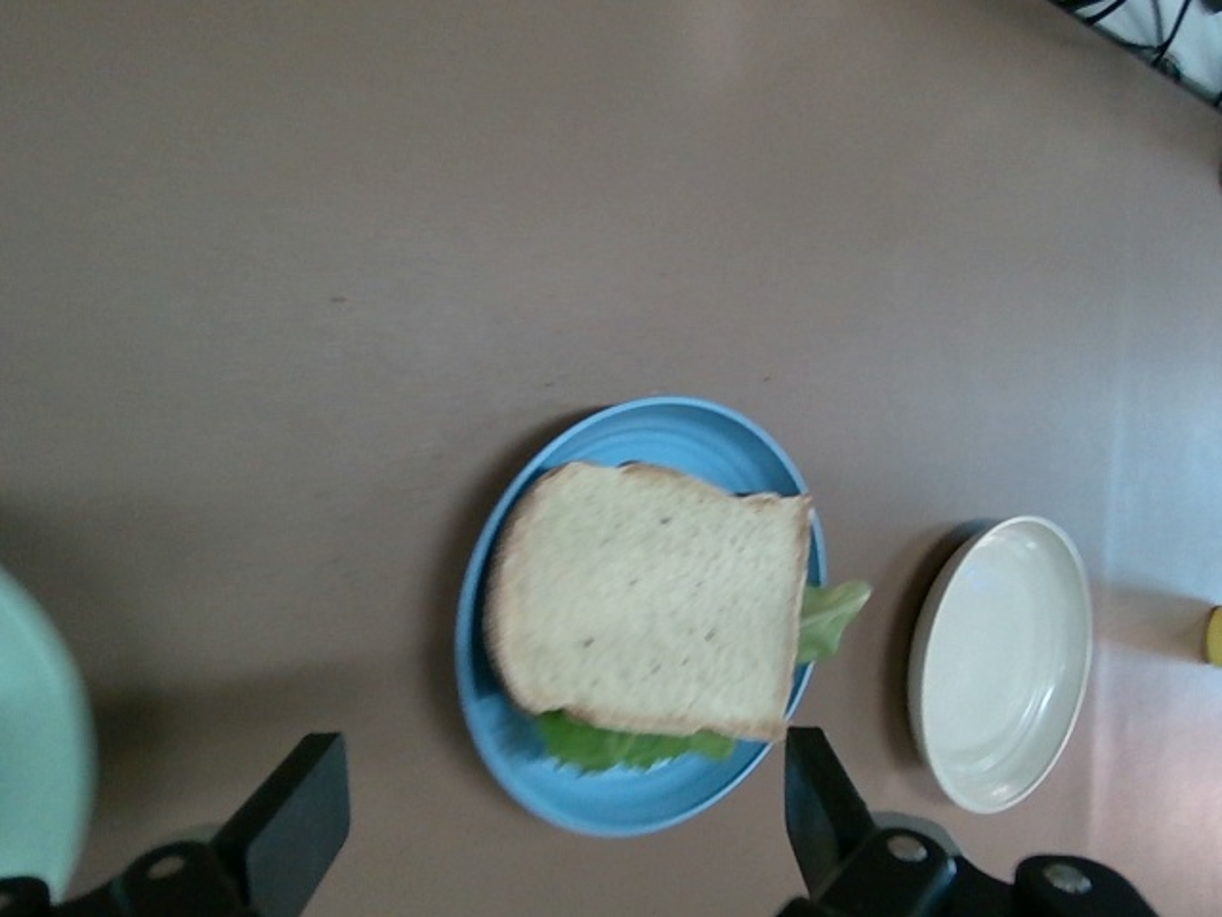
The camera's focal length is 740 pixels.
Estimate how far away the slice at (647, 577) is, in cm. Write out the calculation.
True span: about 11.5 cm
Edges: (626, 731), (663, 468)
Span in pixels = sqrt((663 - 626)^2 + (731 - 468)^2) = 266 px
Depth = focal length * true span / span in pixels = 740 * 11.5 / 266 = 32.0 cm
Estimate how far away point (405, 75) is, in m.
0.289
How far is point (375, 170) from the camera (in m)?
0.285
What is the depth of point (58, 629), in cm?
23.8
